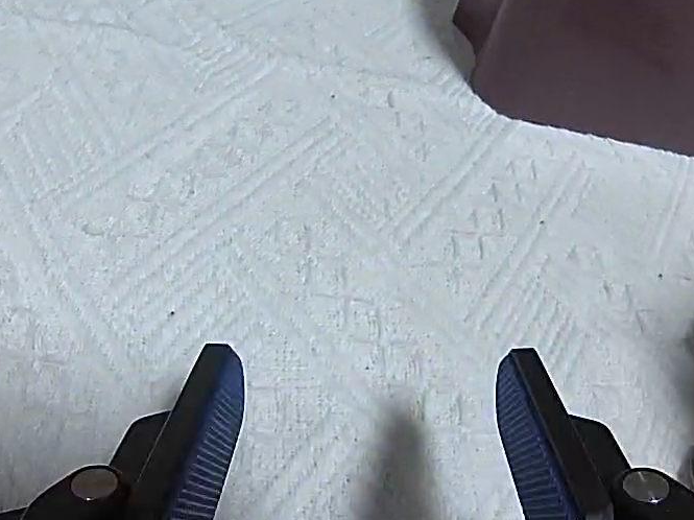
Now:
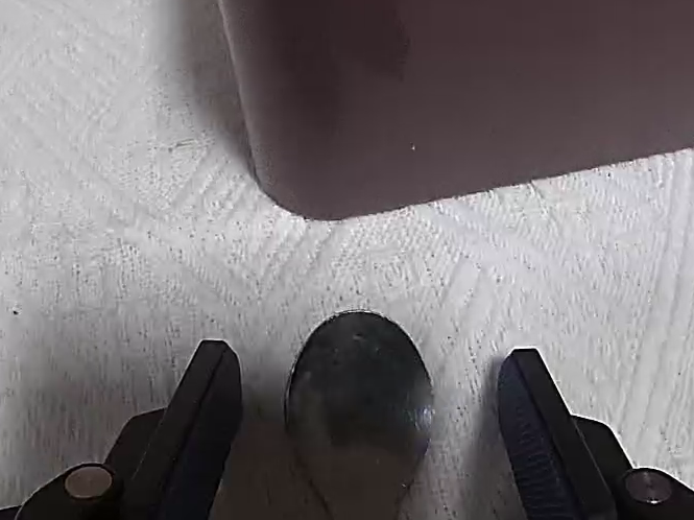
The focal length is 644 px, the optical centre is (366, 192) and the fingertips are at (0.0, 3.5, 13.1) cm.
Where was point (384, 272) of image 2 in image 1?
[537, 145]
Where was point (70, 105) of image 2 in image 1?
[357, 17]
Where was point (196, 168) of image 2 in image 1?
[439, 71]
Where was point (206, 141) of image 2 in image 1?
[443, 61]
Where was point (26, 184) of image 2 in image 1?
[334, 43]
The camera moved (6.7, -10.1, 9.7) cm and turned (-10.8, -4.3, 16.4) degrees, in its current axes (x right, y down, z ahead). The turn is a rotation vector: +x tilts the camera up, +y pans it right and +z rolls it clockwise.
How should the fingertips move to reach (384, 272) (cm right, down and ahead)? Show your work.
Same point in image 1: (537, 145)
Lens distortion: small
Corrected for the turn = (537, 145) rotated by (10.8, 4.3, -16.4) degrees = (558, -39)
Parallax in y = -39 - 272 = -311 px
Pixels from centre = -39 - 192 = -231 px
Depth = (focal length * move down - pixels from centre * move ahead) / parallax = (644 * (-10.1) - (-231) * 9.7) / (-311) = (-6504.4 - (-2240.7)) / (-311) = -4263.7 / (-311) = 13.7 cm
Right of the camera = (x - centre x) * depth / focal length = (384 - 366) * 13.7 / 644 = 0.4 cm
Down from the camera = (y - centre y) * depth / focal length = (272 - 192) * 13.7 / 644 = 1.7 cm
From the fingertips = (right, down, depth) - fingertips = (0.4, 1.7, 13.7) - (0.0, 3.5, 13.1) = (0.4, -1.8, 0.6) cm
Is that point where the fingertips would close? maybe
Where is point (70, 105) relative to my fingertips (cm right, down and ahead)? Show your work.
Same point in image 1: (357, 17)
Lens distortion: too large to triangulate
Depth by eye ~ 15.9 cm
Right of the camera ~ -8.0 cm
Down from the camera ~ -2.3 cm
From the fingertips = (right, down, depth) - fingertips = (-8.0, -2.3, 15.9) - (0.0, 3.5, 13.1) = (-8.0, -5.8, 2.8) cm
Is that point where the fingertips would close? no
